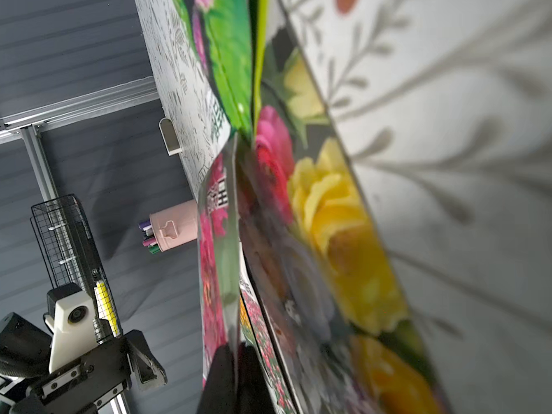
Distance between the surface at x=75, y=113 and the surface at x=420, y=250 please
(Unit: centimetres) about 92 centimetres
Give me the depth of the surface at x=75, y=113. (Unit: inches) about 28 inches
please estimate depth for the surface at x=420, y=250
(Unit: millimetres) about 40 millimetres
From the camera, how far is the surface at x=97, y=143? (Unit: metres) about 0.74 metres
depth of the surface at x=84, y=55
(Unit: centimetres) about 57 centimetres
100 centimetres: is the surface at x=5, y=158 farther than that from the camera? no
